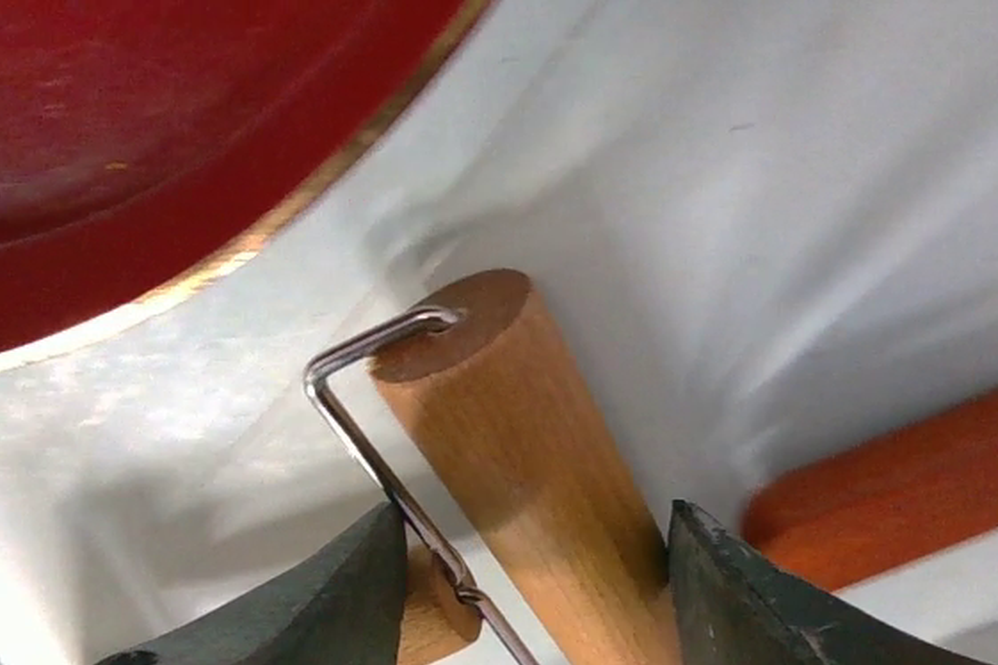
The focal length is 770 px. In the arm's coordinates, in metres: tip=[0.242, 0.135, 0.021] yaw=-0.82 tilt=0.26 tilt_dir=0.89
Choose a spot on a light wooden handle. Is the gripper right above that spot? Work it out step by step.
Light wooden handle: at (479, 383)
Going straight down, the gripper lands at: (537, 517)
Error right in the picture: about -0.008 m
Error up in the picture: about 0.039 m
Picture right, in the arm's axes = (cos(yaw), sin(yaw)) = (cos(-0.82), sin(-0.82)) = (0.682, -0.731)
Picture up, in the arm's axes = (-sin(yaw), cos(yaw)) = (0.731, 0.682)
Move = error right * picture right + error up * picture up = -0.008 * (0.682, -0.731) + 0.039 * (0.731, 0.682) = (0.023, 0.032) m
Target = tip + move = (0.242, 0.135) + (0.023, 0.032) = (0.265, 0.167) m
Distance to move = sqrt(0.023^2 + 0.032^2) = 0.039 m
Lined up (within 0.02 m)? 0.039 >= 0.02, so no
